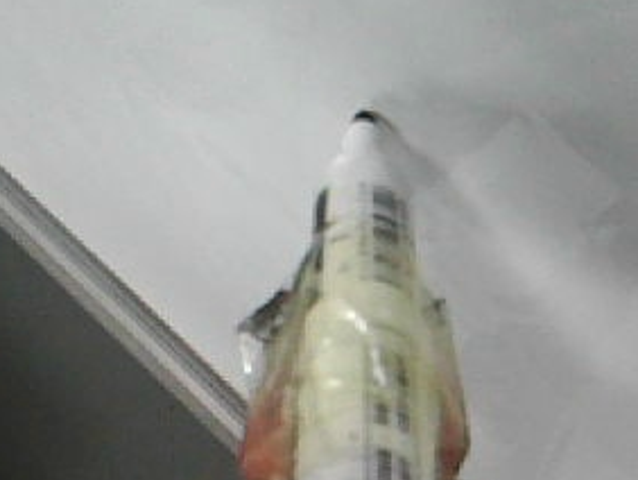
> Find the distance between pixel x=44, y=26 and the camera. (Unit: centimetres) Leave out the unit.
25
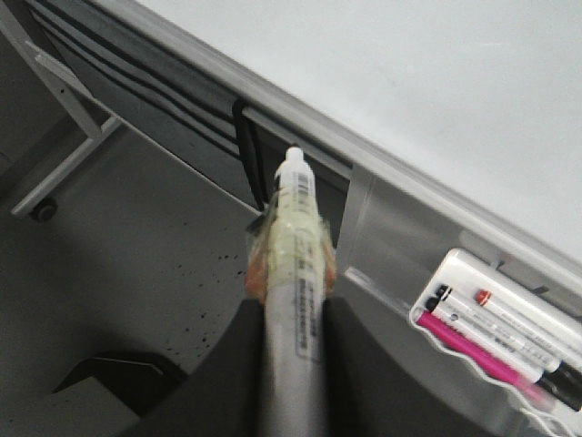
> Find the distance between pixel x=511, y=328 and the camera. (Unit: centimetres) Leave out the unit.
39
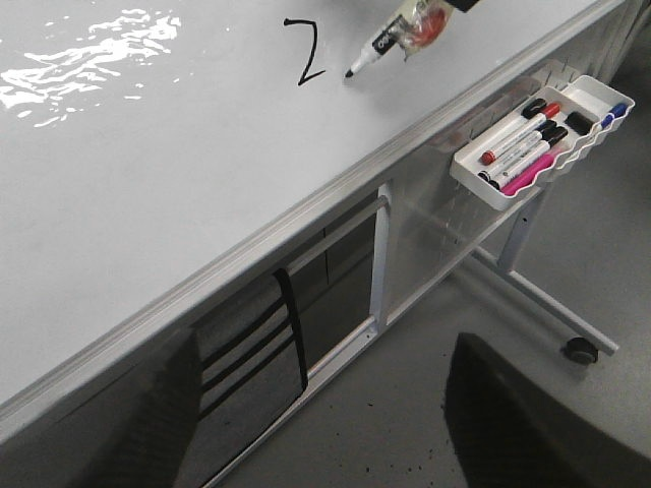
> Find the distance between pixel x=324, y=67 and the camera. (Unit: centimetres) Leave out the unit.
36
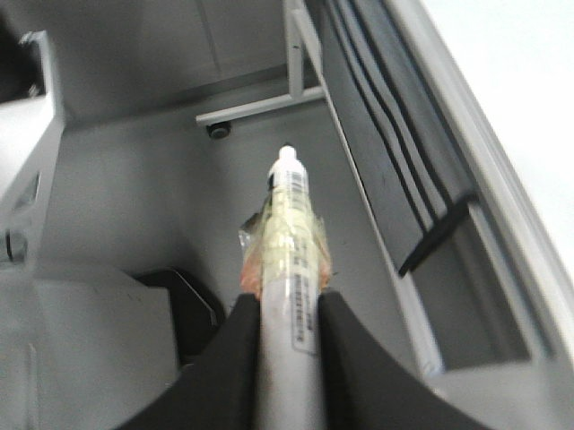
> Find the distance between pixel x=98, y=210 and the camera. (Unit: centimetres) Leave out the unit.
119
